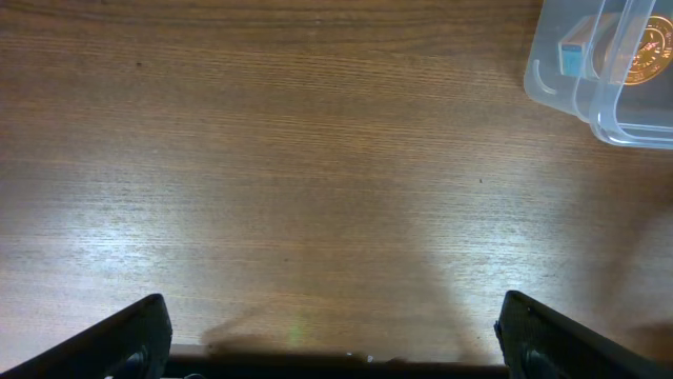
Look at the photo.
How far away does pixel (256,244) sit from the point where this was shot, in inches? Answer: 12.1 in
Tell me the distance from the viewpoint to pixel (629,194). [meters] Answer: 0.290 m
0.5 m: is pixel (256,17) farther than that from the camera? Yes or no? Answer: No
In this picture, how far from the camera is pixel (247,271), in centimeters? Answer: 31.8 cm
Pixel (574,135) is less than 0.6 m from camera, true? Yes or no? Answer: Yes
